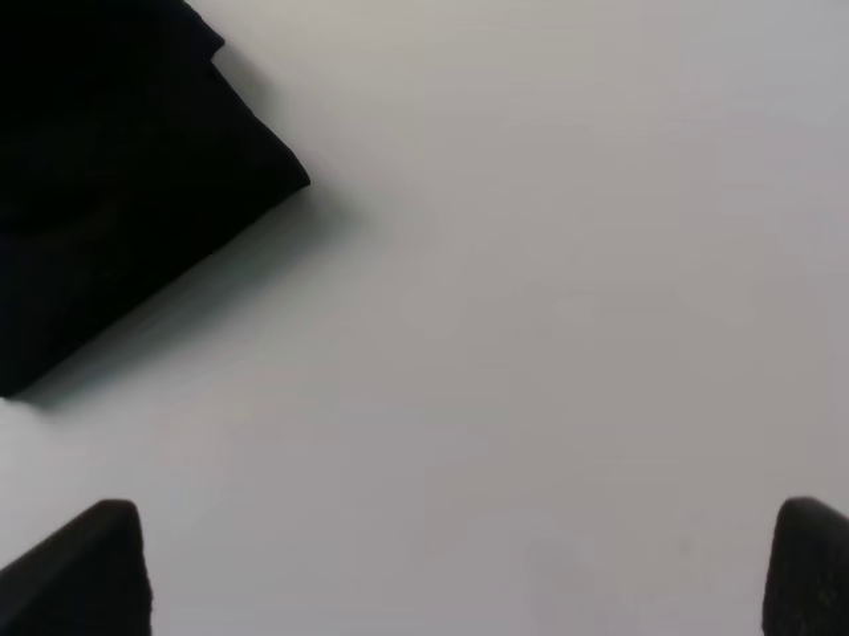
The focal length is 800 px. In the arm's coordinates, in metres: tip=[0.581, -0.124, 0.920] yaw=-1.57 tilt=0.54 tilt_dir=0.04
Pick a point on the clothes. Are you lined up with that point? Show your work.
Clothes: pixel (106, 171)
Where the gripper would land: (444, 473)
Error right in the image ≈ -0.133 m
Error up in the image ≈ 0.119 m
Image right, in the arm's axes = (cos(yaw), sin(yaw)) = (cos(-1.57), sin(-1.57)) = (0.001, -1.000)
Image up, in the arm's axes = (-sin(yaw), cos(yaw)) = (1.000, 0.001)
Move = error right × image right + error up × image up = -0.133 × (0.001, -1.000) + 0.119 × (1.000, 0.001) = (0.119, 0.133) m
Target = tip + move = (0.581, -0.124) + (0.119, 0.133) = (0.700, 0.009) m
Length of the move = √(0.119² + 0.133²) = 0.178 m
Lined up (within 0.02 m)? 0.178 ≥ 0.02, so no
